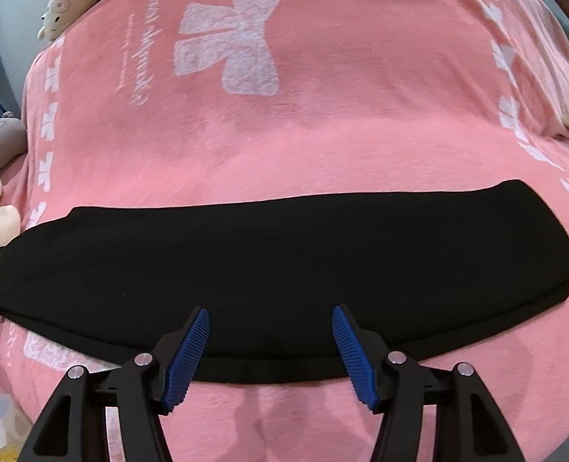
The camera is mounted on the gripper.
### please estimate depth for the spot at pixel 380,422
10.0 cm

### Distance, the spot at pixel 322,280 to the spot at pixel 359,312?
3.5 cm

### Which would the camera see as farther away: the spot at pixel 332,122 or the spot at pixel 322,280?
The spot at pixel 332,122

### Need depth of the spot at pixel 69,136 from the camera.
43.5 cm

### Has the spot at pixel 359,312 got more than 9 cm of space between it and the camera?
Yes

### nearer the camera? the spot at pixel 136,363 or the spot at pixel 328,347
The spot at pixel 136,363

### Next, the distance between the spot at pixel 328,347 and the spot at pixel 69,136.
73.2 cm

